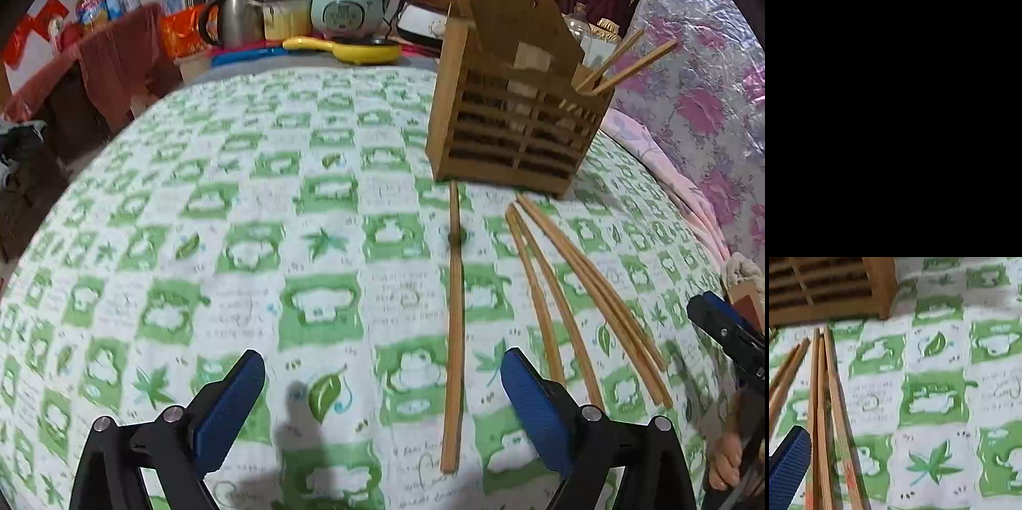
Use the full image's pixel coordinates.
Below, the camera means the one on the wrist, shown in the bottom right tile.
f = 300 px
* **deeper of the point at (945, 439) and the holder located at (817, 265):** The holder located at (817, 265)
* **depth to the point at (983, 458):** 0.154 meters
* **Distance (the point at (972, 398), the holder located at (817, 265)):** 0.177 meters
